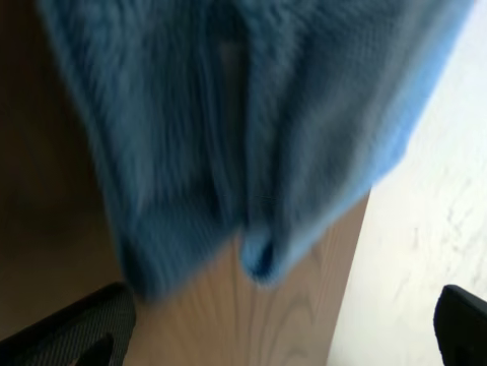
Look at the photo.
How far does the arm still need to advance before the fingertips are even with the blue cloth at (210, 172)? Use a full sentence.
The gripper's remaining advance to be level with the blue cloth is 0.9 inches.
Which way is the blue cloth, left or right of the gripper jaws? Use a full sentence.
To line up with the blue cloth, the gripper must shift left.
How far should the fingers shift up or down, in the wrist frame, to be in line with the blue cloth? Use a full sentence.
The TCP, moving up or down in the tool frame to center on the blue cloth, needs to go 1.2 inches up.
